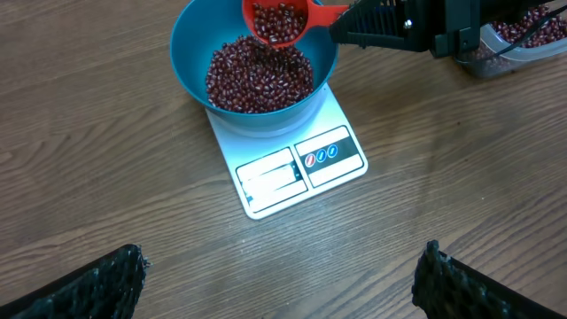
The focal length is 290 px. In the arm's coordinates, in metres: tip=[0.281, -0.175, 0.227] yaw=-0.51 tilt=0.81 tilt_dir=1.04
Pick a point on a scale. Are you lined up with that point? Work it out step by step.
Scale: at (292, 173)
Spot straight below the gripper: (276, 265)
Gap right in the image: about 0.016 m
Gap up in the image: about 0.099 m
Image right, in the arm's axes = (cos(yaw), sin(yaw)) = (cos(-0.51), sin(-0.51)) = (0.873, -0.488)
Image up, in the arm's axes = (-sin(yaw), cos(yaw)) = (0.488, 0.873)
Move = gap right * image right + gap up * image up = 0.016 * (0.873, -0.488) + 0.099 * (0.488, 0.873) = (0.062, 0.079) m
Target = tip + move = (0.281, -0.175) + (0.062, 0.079) = (0.343, -0.096) m
Length of the move = sqrt(0.062^2 + 0.079^2) = 0.100 m
Lined up (within 0.02 m)? 0.100 >= 0.02, so no
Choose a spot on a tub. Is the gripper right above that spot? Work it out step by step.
Tub: at (523, 40)
Spot straight below the gripper: (276, 265)
Gap right in the image: about 0.297 m
Gap up in the image: about 0.264 m
Image right, in the arm's axes = (cos(yaw), sin(yaw)) = (cos(-0.51), sin(-0.51)) = (0.873, -0.488)
Image up, in the arm's axes = (-sin(yaw), cos(yaw)) = (0.488, 0.873)
Move = gap right * image right + gap up * image up = 0.297 * (0.873, -0.488) + 0.264 * (0.488, 0.873) = (0.388, 0.086) m
Target = tip + move = (0.281, -0.175) + (0.388, 0.086) = (0.669, -0.089) m
Length of the move = sqrt(0.388^2 + 0.086^2) = 0.397 m
Lined up (within 0.02 m)? 0.397 >= 0.02, so no
